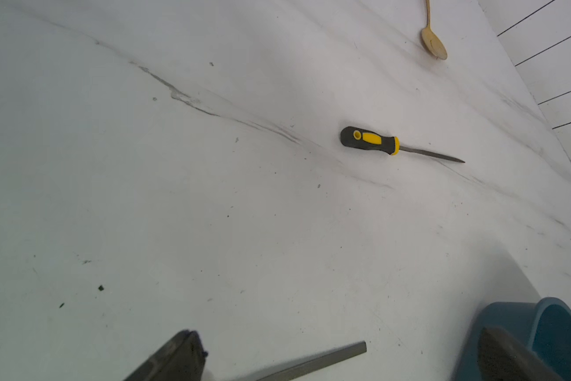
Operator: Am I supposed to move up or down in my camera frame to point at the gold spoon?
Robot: up
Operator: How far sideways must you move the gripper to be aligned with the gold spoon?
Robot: right by 12.3 centimeters
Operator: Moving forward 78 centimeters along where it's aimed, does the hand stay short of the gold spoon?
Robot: no
